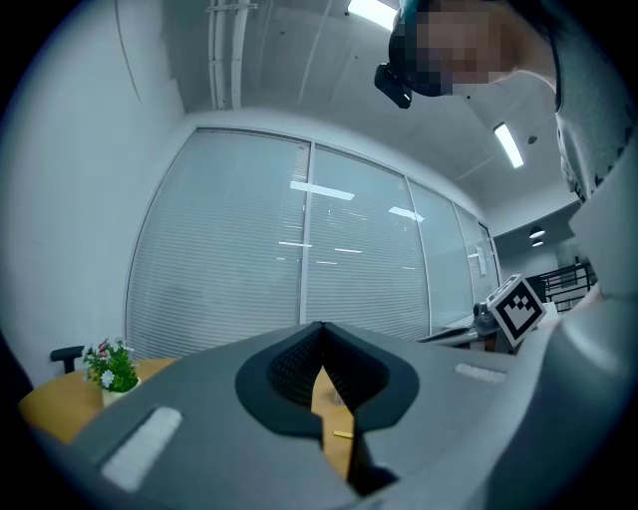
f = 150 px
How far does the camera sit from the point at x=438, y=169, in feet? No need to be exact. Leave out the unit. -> 6
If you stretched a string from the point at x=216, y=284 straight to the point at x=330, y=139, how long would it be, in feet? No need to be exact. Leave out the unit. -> 5
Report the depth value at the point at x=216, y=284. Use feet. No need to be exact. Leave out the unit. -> 2
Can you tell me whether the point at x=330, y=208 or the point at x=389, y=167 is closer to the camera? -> point at x=330, y=208
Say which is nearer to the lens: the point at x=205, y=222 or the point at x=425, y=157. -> point at x=205, y=222
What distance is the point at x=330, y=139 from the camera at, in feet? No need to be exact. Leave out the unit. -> 4
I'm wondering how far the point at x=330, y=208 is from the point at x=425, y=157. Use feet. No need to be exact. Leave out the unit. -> 7
